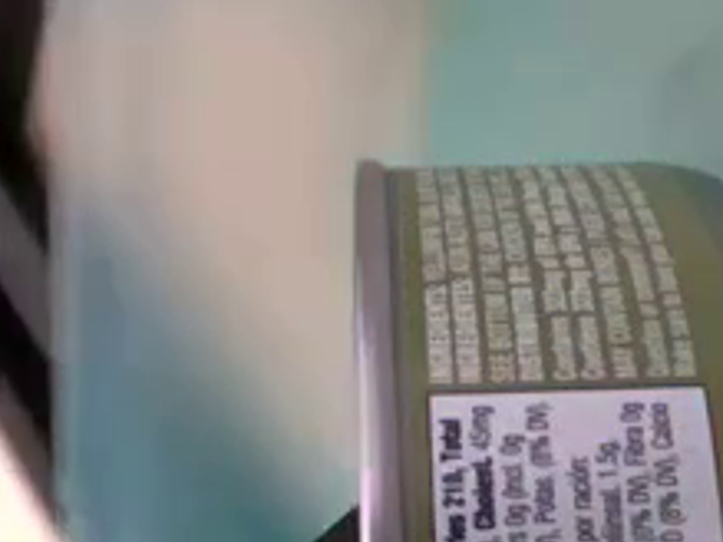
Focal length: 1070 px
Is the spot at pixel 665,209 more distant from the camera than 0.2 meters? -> No.
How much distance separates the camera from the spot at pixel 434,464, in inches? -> 3.0 inches.
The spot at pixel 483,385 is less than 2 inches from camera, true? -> No.
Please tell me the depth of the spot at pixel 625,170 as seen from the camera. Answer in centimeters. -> 10.0 centimeters.
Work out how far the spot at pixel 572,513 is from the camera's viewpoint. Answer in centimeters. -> 7.4 centimeters.
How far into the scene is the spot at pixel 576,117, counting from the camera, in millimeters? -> 179 millimeters.
